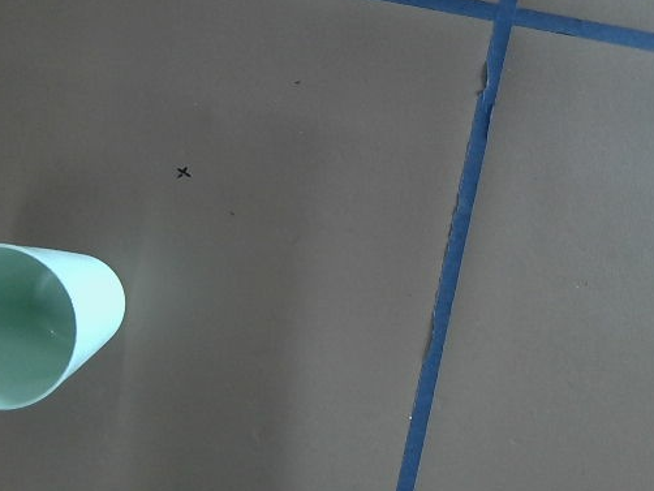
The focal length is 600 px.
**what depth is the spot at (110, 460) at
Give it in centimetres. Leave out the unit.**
36.6

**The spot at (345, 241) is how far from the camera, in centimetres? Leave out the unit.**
35.3

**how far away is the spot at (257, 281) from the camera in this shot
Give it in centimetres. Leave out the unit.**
35.6

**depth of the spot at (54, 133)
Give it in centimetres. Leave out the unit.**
35.7

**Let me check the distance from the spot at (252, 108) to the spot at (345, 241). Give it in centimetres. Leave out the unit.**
9.5

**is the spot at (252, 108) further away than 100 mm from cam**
Yes

